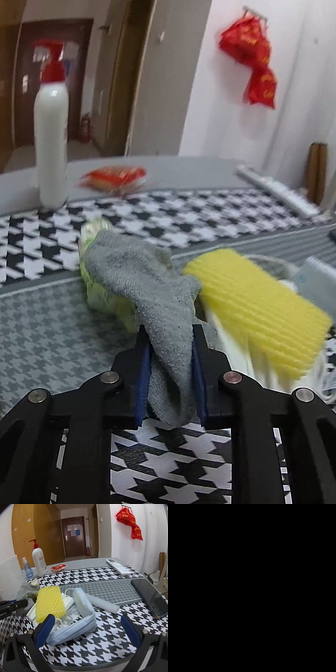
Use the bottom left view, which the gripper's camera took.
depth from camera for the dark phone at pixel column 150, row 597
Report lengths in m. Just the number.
0.163
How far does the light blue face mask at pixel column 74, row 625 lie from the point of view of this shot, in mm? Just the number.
104
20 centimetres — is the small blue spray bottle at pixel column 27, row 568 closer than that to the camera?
no
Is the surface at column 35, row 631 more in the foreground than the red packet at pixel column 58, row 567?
yes
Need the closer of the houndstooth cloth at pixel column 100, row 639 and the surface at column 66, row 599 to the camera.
houndstooth cloth at pixel column 100, row 639
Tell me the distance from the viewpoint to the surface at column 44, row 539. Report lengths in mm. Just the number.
1353
